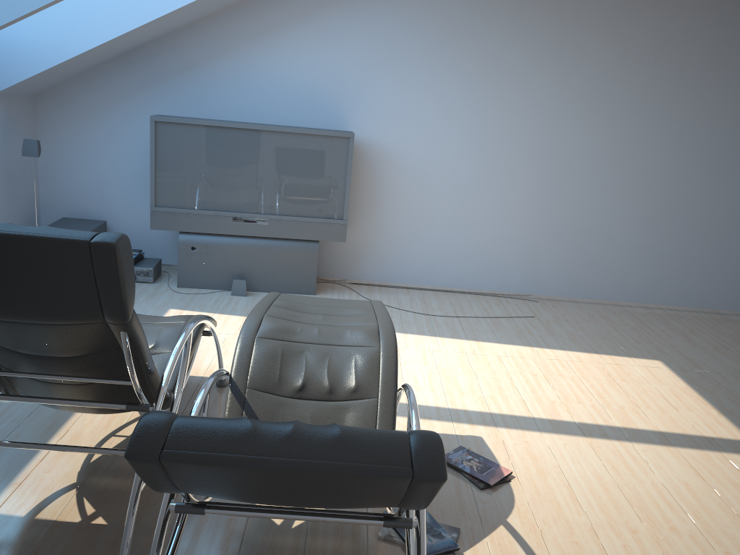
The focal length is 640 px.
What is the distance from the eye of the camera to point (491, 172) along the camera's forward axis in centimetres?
596

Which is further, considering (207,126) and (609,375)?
(207,126)

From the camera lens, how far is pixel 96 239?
76.8 inches

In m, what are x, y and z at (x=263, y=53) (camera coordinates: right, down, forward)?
(-0.94, -1.97, 5.65)

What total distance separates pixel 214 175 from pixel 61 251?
359 cm

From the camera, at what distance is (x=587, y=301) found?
6311 millimetres

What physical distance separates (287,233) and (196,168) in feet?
3.07

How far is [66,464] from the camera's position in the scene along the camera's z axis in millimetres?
2933

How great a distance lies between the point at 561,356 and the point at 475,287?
1.57 meters

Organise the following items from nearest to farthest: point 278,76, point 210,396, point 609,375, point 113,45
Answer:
point 210,396, point 609,375, point 113,45, point 278,76

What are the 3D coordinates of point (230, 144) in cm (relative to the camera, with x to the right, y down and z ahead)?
(-117, -112, 538)

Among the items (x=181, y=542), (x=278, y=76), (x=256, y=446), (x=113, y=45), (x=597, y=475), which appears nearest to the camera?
(x=256, y=446)

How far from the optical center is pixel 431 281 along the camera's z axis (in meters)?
6.23

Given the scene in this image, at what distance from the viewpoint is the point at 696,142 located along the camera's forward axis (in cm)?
591

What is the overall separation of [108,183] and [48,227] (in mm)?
4239

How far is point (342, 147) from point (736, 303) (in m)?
4.18

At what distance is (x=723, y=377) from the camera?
4710mm

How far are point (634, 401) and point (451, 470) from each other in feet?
5.40

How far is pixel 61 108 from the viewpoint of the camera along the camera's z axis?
5.75m

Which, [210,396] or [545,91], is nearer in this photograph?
[210,396]

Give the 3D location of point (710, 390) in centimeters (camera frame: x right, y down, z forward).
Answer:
(237, 79, 445)

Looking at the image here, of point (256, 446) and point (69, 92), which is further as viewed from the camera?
point (69, 92)

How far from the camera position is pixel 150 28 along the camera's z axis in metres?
5.15
